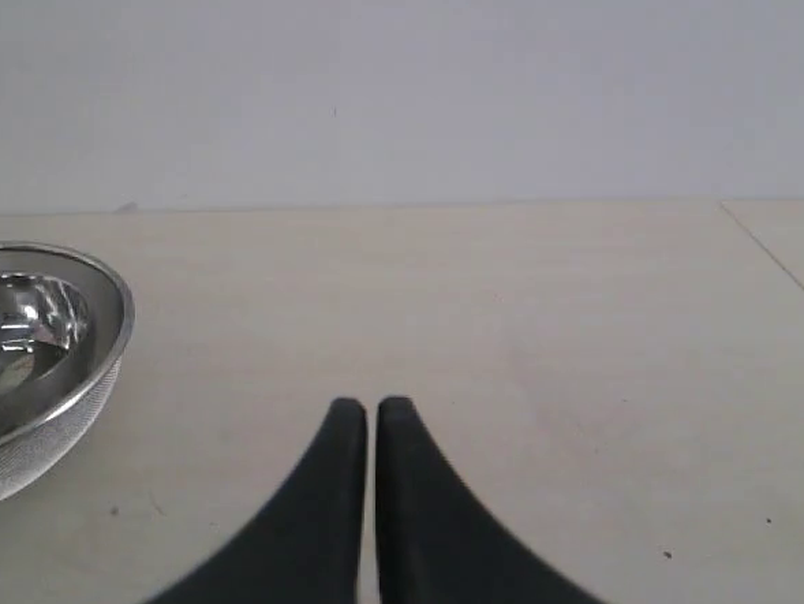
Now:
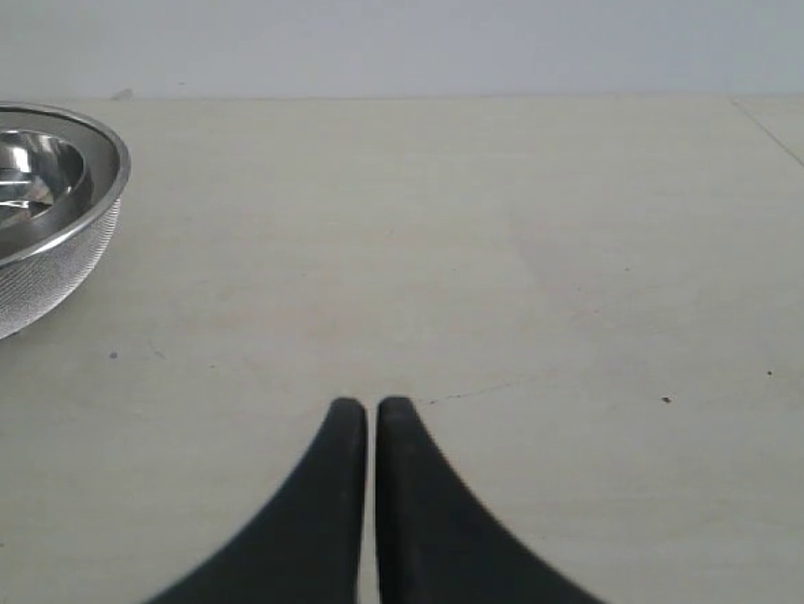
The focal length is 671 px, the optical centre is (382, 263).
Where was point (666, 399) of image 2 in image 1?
[667, 554]
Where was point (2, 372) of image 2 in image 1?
[3, 533]
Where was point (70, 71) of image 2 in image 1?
[75, 190]
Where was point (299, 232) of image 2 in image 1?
[299, 363]
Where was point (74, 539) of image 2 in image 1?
out of view
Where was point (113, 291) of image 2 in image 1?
[115, 436]
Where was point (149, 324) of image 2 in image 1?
[149, 474]
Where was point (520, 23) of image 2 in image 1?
[509, 140]
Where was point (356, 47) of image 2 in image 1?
[353, 163]
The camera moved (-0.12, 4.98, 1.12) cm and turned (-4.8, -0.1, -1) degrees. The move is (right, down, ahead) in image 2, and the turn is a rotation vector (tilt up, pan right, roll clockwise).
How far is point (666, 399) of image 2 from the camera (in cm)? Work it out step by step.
In image 1: (667, 554)
Lens distortion: small
Corrected for the turn = (667, 554) rotated by (4.8, 0.1, 1) degrees = (655, 494)
Shift in y = 494 - 399 = 95 px
Pixels from centre = 494 - 263 = 231 px
Depth = (focal length * move down - pixels from centre * move ahead) / shift = (671 * 4.98 - 231 * 1.12) / 95 = (3341.58 - 258.72) / 95 = 3082.86 / 95 = 32.5 cm
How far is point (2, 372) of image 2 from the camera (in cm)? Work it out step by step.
In image 1: (3, 533)
Lens distortion: small
Corrected for the turn = (3, 533) rotated by (4.8, 0.1, 1) degrees = (11, 463)
Shift in y = 463 - 372 = 91 px
Pixels from centre = 463 - 263 = 200 px
Depth = (focal length * move down - pixels from centre * move ahead) / shift = (671 * 4.98 - 200 * 1.12) / 91 = (3341.58 - 224) / 91 = 3117.58 / 91 = 34.3 cm
